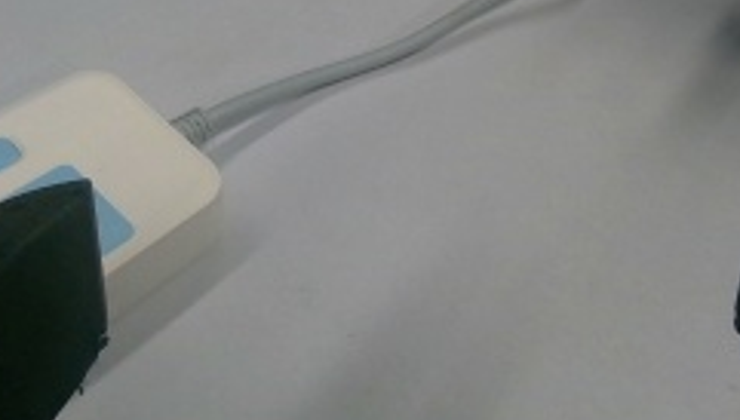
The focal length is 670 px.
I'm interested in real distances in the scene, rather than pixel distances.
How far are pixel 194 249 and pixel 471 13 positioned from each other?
179 millimetres

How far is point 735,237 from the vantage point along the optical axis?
0.895ft

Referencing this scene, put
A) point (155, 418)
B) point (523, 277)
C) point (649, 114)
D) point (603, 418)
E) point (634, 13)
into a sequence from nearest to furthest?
point (155, 418) < point (603, 418) < point (523, 277) < point (649, 114) < point (634, 13)

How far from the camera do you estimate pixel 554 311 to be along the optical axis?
0.237 meters

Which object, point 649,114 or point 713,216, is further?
point 649,114

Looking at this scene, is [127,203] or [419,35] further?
[419,35]

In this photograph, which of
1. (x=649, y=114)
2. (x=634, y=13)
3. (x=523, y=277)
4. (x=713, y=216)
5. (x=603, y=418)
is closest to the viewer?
(x=603, y=418)

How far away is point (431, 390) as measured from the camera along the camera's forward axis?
211 millimetres

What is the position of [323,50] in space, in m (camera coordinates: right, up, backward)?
(-0.020, 0.071, -0.291)

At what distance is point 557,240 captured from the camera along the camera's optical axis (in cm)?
25.5

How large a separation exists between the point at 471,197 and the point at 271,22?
12.1 cm

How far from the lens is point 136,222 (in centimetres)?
19.2

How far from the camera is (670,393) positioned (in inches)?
8.92

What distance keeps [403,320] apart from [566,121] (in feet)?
0.419

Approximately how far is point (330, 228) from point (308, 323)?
38 mm

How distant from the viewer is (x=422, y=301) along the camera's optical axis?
229mm

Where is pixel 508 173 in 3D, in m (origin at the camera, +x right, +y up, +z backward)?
(0.056, 0.015, -0.270)

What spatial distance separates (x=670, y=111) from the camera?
31.0 centimetres

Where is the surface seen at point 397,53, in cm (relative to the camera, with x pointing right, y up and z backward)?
(1.2, 6.9, -28.9)

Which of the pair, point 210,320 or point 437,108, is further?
point 437,108

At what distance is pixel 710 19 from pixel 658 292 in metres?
0.193

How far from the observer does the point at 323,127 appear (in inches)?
10.45

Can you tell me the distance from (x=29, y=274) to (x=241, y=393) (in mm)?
136
